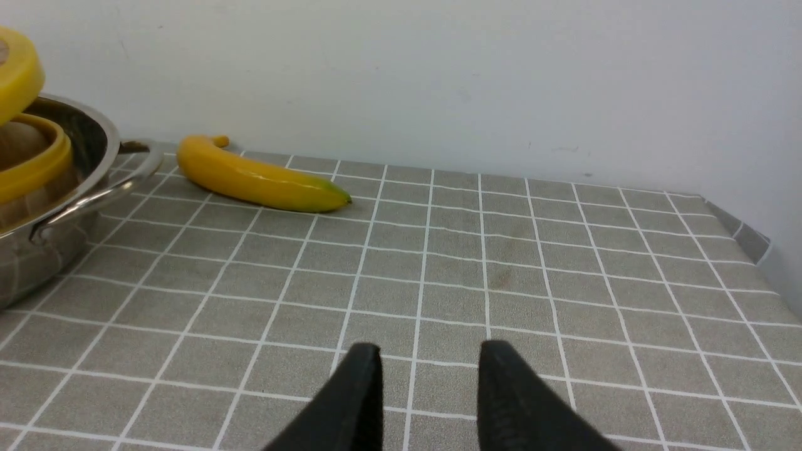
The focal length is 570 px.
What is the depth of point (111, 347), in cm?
34.6
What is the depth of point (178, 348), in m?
0.35
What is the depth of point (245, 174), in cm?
49.0
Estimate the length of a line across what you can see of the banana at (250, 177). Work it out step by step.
True size ≈ 15.6 cm
Edge pixels: (178, 146), (329, 211)
Size in pixels = √((329 - 178)² + (211 - 146)²) = 164 px
